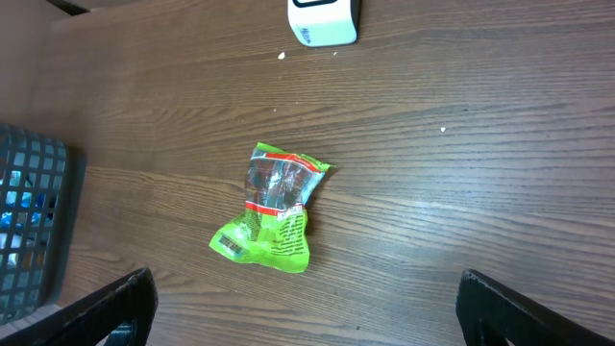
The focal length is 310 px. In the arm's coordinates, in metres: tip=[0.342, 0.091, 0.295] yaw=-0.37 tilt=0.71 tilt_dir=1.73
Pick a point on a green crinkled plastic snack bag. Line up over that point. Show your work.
Green crinkled plastic snack bag: pixel (261, 238)
Going straight down, the gripper lands at: (408, 241)
Error right in the picture ≈ -0.176 m
Error up in the picture ≈ 0.001 m
Picture right, in the arm's axes = (cos(yaw), sin(yaw)) = (cos(-0.37), sin(-0.37)) = (0.932, -0.362)
Picture up, in the arm's axes = (-sin(yaw), cos(yaw)) = (0.362, 0.932)
Move = error right × picture right + error up × picture up = -0.176 × (0.932, -0.362) + 0.001 × (0.362, 0.932) = (-0.164, 0.065) m
Target = tip + move = (0.342, 0.091) + (-0.164, 0.065) = (0.178, 0.156) m
Length of the move = √((-0.164)² + 0.065²) = 0.176 m
Lined up before moving (within 0.02 m)? 0.176 ≥ 0.02, so no
